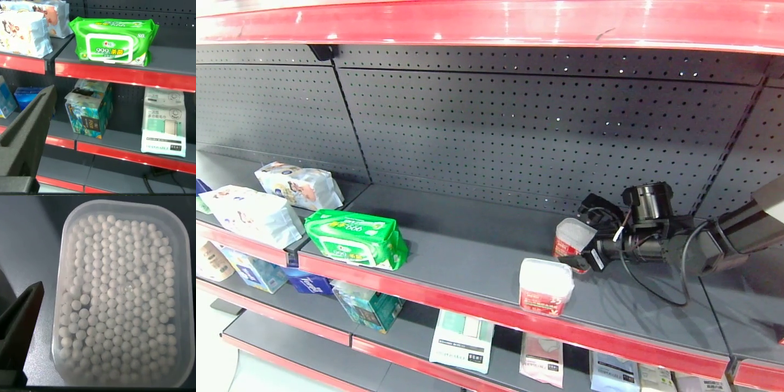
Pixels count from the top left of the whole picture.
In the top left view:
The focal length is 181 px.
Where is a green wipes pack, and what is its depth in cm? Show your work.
Location: (113, 40)
Opposite edges: (75, 41), (151, 42)
Span in the image = √((151 − 75)² + (42 − 41)²) = 76 px
True span ≈ 18.1 cm
Distance from the camera = focal length × true span ÷ span in the image = 181 × 18.1 ÷ 76 = 43.1 cm
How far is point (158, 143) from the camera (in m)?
0.687
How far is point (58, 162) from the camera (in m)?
0.985
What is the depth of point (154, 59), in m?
0.485
